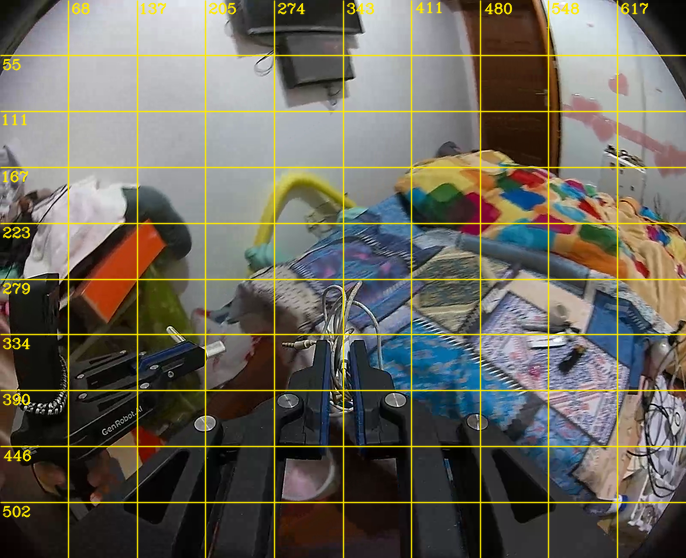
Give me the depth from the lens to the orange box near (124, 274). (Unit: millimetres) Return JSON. {"result_mm": 455}
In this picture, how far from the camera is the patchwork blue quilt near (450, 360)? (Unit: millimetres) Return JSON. {"result_mm": 372}
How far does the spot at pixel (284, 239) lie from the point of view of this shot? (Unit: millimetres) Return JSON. {"result_mm": 1313}
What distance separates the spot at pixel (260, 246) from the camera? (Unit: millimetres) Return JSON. {"result_mm": 1067}
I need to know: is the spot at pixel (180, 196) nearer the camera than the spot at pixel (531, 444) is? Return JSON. {"result": false}
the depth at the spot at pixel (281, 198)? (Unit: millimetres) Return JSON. {"result_mm": 1172}
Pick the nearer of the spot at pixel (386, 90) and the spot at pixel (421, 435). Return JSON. {"result": "spot at pixel (421, 435)"}
